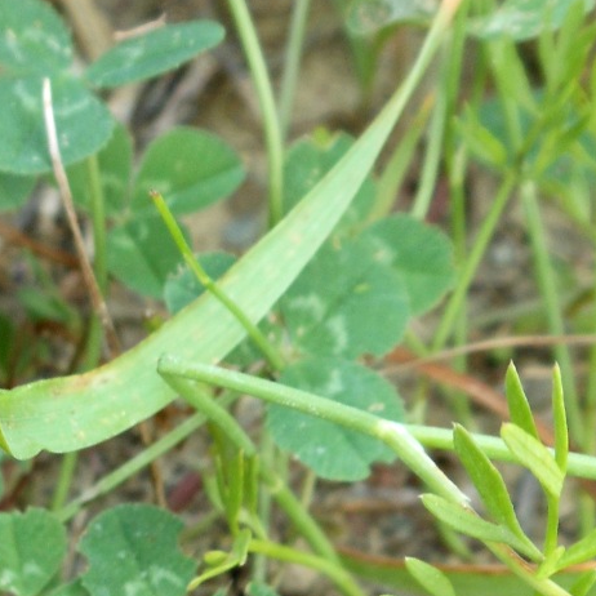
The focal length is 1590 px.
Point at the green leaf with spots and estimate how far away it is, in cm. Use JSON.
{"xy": [368, 288], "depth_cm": 17.9}
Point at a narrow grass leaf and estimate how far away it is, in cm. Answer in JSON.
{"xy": [195, 321], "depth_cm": 16.2}
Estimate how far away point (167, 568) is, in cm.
17.1
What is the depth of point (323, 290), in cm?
17.9
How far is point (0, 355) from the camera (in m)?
0.22
